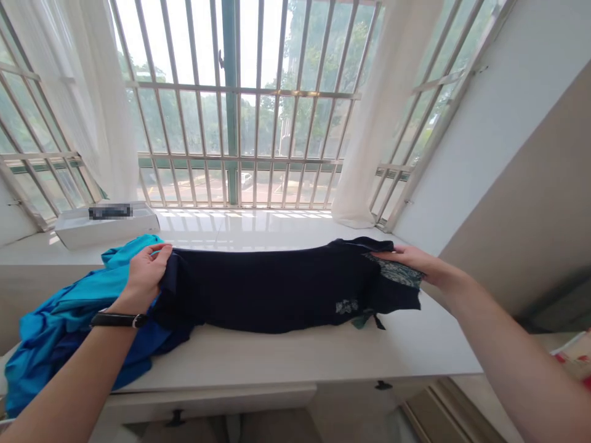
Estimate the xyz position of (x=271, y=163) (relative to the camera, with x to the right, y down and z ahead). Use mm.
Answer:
(-153, -466, 1146)

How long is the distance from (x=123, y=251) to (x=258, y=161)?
3.100 feet

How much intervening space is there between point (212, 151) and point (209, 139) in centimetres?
8.3

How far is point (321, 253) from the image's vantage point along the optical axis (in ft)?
1.311

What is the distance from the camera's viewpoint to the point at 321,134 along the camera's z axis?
110.9cm

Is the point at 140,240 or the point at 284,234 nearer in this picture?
the point at 140,240

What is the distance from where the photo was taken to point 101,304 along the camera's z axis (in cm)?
28.7

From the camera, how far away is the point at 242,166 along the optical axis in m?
1.129

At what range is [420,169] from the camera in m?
0.943

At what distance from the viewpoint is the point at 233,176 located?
1179 mm

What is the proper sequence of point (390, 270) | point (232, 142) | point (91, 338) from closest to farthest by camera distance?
point (91, 338) → point (390, 270) → point (232, 142)

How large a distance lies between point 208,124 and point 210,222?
2.664 ft

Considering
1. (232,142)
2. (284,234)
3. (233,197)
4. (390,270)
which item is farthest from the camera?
(284,234)

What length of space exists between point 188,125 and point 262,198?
2.211 ft

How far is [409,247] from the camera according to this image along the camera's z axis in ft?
1.376

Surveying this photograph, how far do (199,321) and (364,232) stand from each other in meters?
1.013

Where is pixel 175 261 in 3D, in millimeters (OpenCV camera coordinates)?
(-235, 105, 342)

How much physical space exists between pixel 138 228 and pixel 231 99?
987mm

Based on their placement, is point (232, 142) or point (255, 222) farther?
point (255, 222)

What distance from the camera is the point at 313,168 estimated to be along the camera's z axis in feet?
4.052

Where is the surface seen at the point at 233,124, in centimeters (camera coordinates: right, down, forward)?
(-34.6, -70.7, 100.8)

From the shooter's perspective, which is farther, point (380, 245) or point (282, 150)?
point (282, 150)

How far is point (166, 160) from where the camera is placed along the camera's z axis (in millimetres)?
1016
